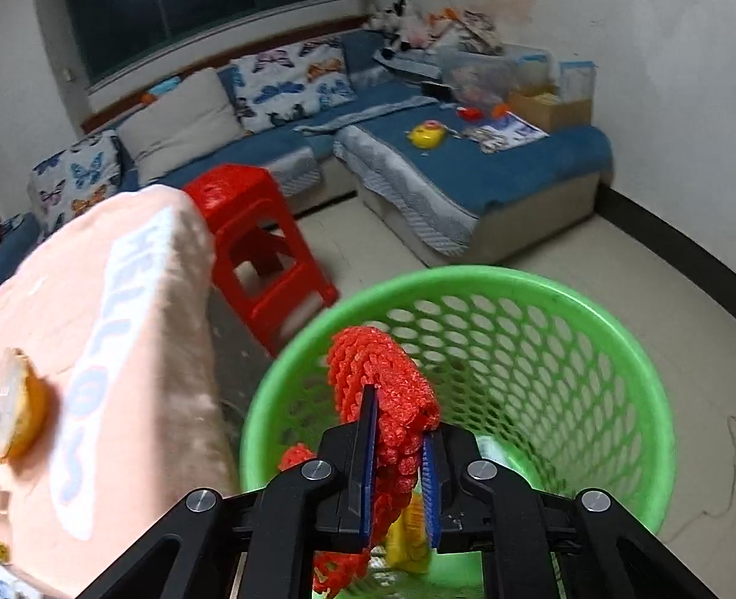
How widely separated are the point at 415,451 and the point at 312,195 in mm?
1551

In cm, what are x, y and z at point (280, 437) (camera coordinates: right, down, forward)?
(-5.9, 9.0, 23.0)

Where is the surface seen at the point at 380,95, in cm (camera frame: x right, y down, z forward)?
(4.5, -100.5, 165.6)

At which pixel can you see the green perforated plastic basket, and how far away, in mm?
(562,360), 275 mm

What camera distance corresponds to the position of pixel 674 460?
0.478 feet

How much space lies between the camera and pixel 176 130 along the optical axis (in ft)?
5.144

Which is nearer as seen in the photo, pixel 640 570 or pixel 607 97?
pixel 640 570

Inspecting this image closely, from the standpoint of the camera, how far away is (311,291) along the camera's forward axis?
1.131 metres

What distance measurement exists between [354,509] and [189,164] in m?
1.884

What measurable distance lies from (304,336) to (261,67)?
6.169 ft

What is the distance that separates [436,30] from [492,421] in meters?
1.853

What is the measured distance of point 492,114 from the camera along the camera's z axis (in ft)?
3.903

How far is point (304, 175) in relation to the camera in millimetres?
1442

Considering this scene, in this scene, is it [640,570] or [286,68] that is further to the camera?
[286,68]

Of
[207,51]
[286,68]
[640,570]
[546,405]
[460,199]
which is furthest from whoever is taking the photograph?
[207,51]

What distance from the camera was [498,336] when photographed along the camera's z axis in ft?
1.024

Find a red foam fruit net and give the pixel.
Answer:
(386,390)

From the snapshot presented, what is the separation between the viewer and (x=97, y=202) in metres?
1.457

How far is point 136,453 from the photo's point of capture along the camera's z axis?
192mm

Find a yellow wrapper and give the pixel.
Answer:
(413, 536)
